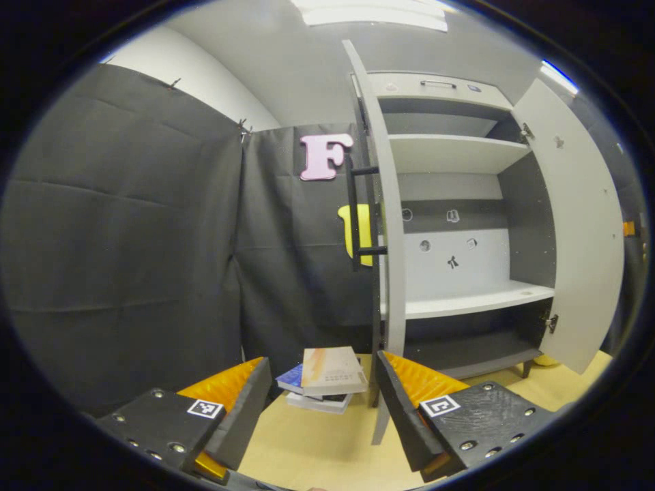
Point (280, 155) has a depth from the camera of one hundred fourteen centimetres.
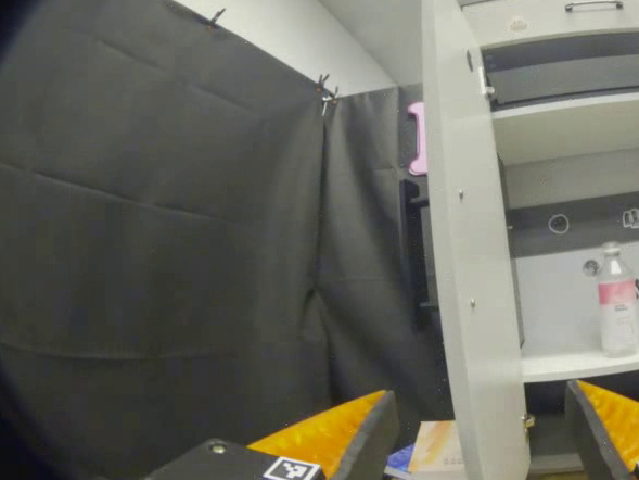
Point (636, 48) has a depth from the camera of thirty-seven centimetres.
